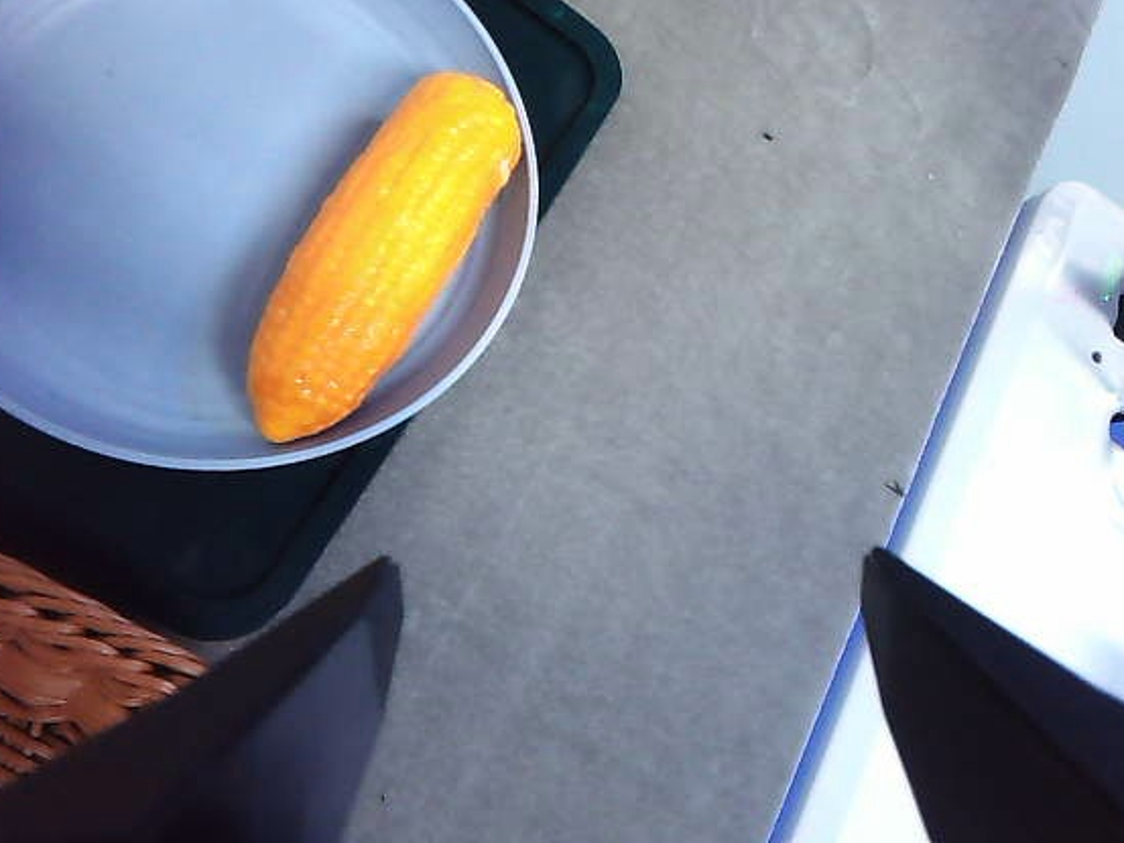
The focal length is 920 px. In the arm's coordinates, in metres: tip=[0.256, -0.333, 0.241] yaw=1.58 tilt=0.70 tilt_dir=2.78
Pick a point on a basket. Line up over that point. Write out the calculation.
Basket: at (51, 663)
Spot straight below the gripper: (459, 609)
Offset right in the image ≈ -0.110 m
Offset up in the image ≈ -0.015 m
Image right, in the arm's axes = (cos(yaw), sin(yaw)) = (cos(1.58), sin(1.58)) = (-0.009, 1.000)
Image up, in the arm's axes = (-sin(yaw), cos(yaw)) = (-1.000, -0.009)
Move = offset right × image right + offset up × image up = -0.110 × (-0.009, 1.000) + (-0.015) × (-1.000, -0.009) = (0.016, -0.110) m
Goal = tip + move = (0.256, -0.333) + (0.016, -0.110) = (0.272, -0.443) m
Length of the move = √(0.016² + (-0.110)²) = 0.111 m
Lined up before the move (within 0.02 m)? 0.111 ≥ 0.02, so no
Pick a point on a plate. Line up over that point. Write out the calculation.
Plate: at (135, 135)
Spot straight below the gripper: (459, 609)
Offset right in the image ≈ -0.119 m
Offset up in the image ≈ 0.155 m
Image right, in the arm's axes = (cos(yaw), sin(yaw)) = (cos(1.58), sin(1.58)) = (-0.009, 1.000)
Image up, in the arm's axes = (-sin(yaw), cos(yaw)) = (-1.000, -0.009)
Move = offset right × image right + offset up × image up = -0.119 × (-0.009, 1.000) + 0.155 × (-1.000, -0.009) = (-0.154, -0.120) m
Goal = tip + move = (0.256, -0.333) + (-0.154, -0.120) = (0.102, -0.453) m
Length of the move = √((-0.154)² + (-0.120)²) = 0.195 m
Lined up before the move (within 0.02 m)? 0.195 ≥ 0.02, so no
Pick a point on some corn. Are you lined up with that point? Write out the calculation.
Corn: at (387, 252)
Spot straight below the gripper: (459, 609)
Offset right in the image ≈ -0.034 m
Offset up in the image ≈ 0.108 m
Image right, in the arm's axes = (cos(yaw), sin(yaw)) = (cos(1.58), sin(1.58)) = (-0.009, 1.000)
Image up, in the arm's axes = (-sin(yaw), cos(yaw)) = (-1.000, -0.009)
Move = offset right × image right + offset up × image up = -0.034 × (-0.009, 1.000) + 0.108 × (-1.000, -0.009) = (-0.108, -0.035) m
Goal = tip + move = (0.256, -0.333) + (-0.108, -0.035) = (0.148, -0.368) m
Length of the move = √((-0.108)² + (-0.035)²) = 0.114 m
Lined up (within 0.02 m)? 0.114 ≥ 0.02, so no
